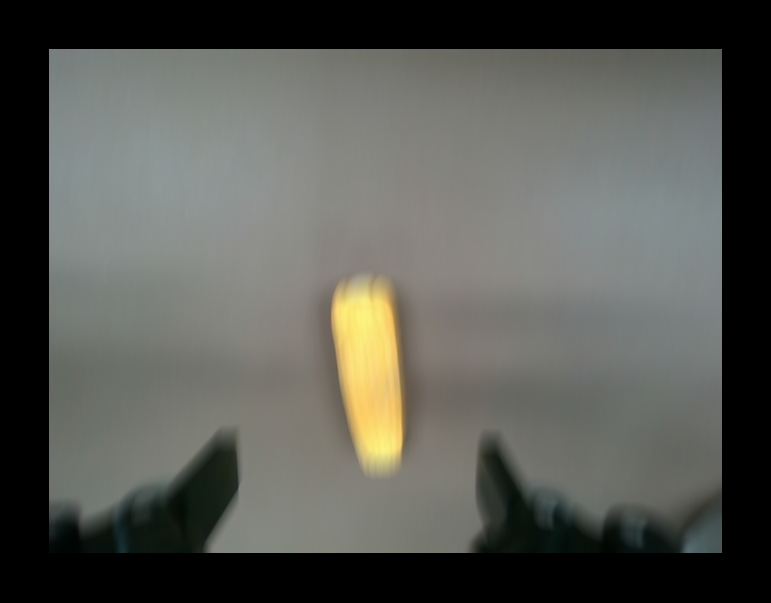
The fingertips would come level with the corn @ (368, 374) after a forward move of 0.156 metres.
